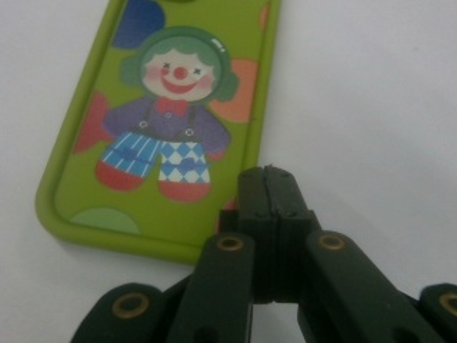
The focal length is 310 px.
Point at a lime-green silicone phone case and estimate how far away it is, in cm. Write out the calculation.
Pixel: (159, 140)
Edges: (72, 103), (259, 136)
Apparent size = sqrt((259 - 72)^2 + (136 - 103)^2) = 190 px
Actual size ≈ 7.7 cm
Depth = focal length * actual size / apparent size = 310 * 7.7 / 190 = 12.6 cm
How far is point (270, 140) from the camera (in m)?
0.14
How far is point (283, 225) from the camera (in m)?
0.07
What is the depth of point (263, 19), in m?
0.14
